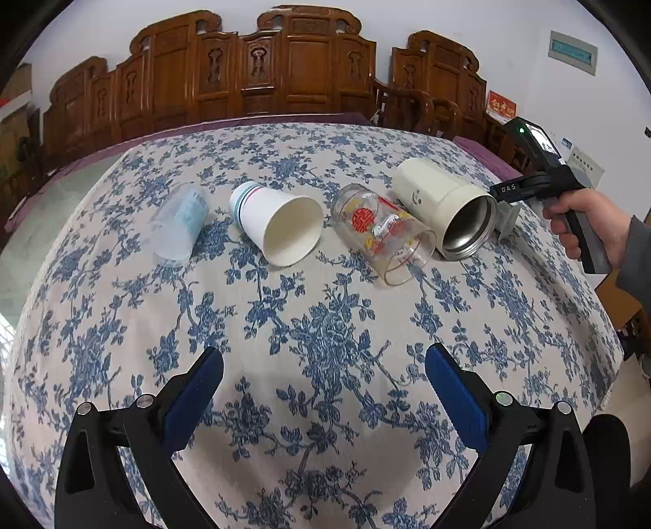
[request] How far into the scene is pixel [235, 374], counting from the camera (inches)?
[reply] 6.6
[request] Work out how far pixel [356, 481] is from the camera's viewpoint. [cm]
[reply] 12.5
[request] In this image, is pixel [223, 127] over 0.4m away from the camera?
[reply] Yep
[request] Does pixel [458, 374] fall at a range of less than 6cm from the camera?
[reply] Nope
